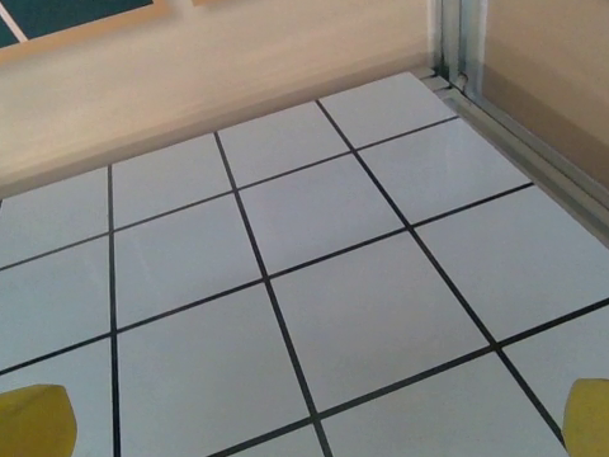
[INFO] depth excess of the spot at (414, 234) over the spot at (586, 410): 24.2 cm.
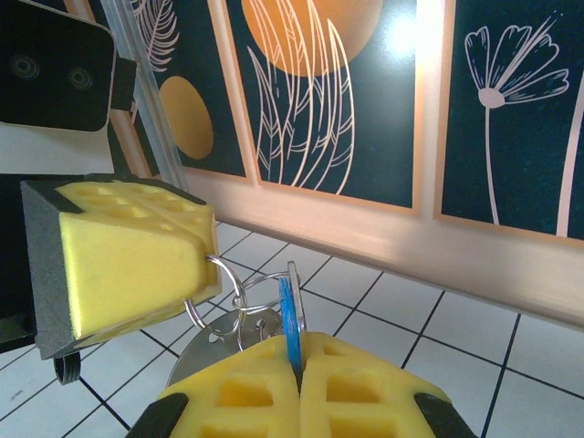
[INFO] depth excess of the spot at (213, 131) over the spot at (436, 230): 20.1 cm.
